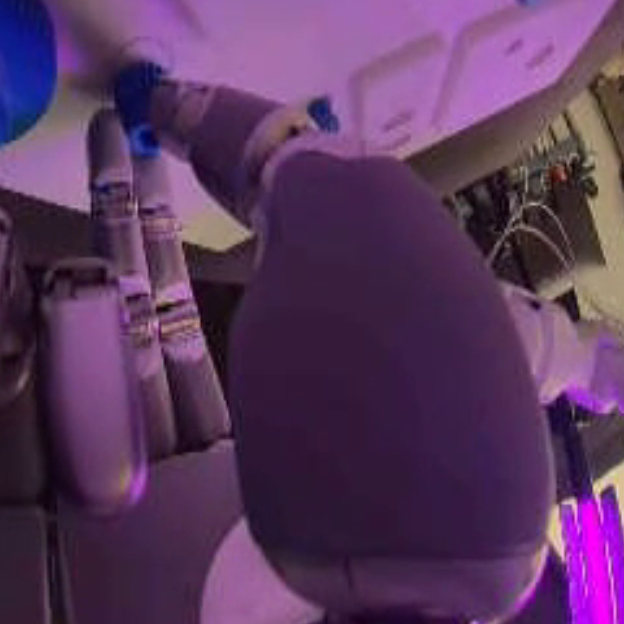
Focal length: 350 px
camera to the small blue peg seen at column 139, row 89 distance pls
Use millimeters.
95 millimeters.

Measure the small blue peg seen at column 139, row 89 to the spot at column 240, row 14, straight line. Use millimeters.
40 millimeters.

Could you estimate how far the spot at column 240, row 14 is from the camera, in millimeters?
94 millimeters.

Identify whichever of the spot at column 53, row 214 and the spot at column 178, row 29 lies farther from the camera.
The spot at column 53, row 214.

Let me check the distance from the spot at column 84, row 50 to the spot at column 170, row 9. Use millimeters.
30 millimeters.

